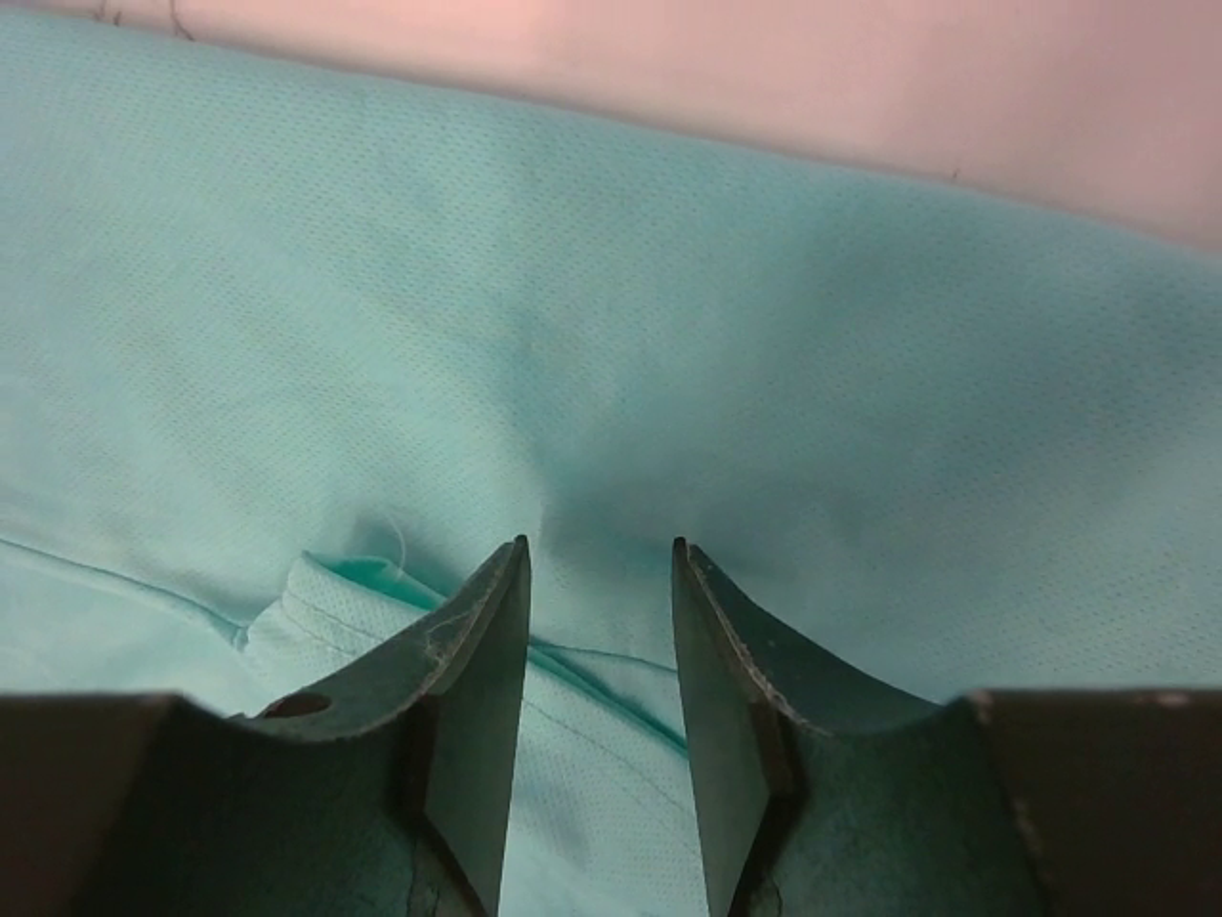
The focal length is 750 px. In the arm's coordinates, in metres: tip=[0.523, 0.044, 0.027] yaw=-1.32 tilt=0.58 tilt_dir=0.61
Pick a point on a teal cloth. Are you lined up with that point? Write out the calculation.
Teal cloth: pixel (340, 329)
Spot straight below the gripper: (610, 539)
Offset right in the picture ~ -0.058 m
Offset up in the picture ~ 0.044 m
Picture right, in the arm's axes = (cos(yaw), sin(yaw)) = (cos(-1.32), sin(-1.32)) = (0.248, -0.969)
Picture up, in the arm's axes = (-sin(yaw), cos(yaw)) = (0.969, 0.248)
Move = offset right * picture right + offset up * picture up = -0.058 * (0.248, -0.969) + 0.044 * (0.969, 0.248) = (0.028, 0.067) m
Target = tip + move = (0.523, 0.044) + (0.028, 0.067) = (0.551, 0.111) m
Length of the move = sqrt(0.028**2 + 0.067**2) = 0.073 m
Lined up (within 0.02 m)? 0.073 >= 0.02, so no
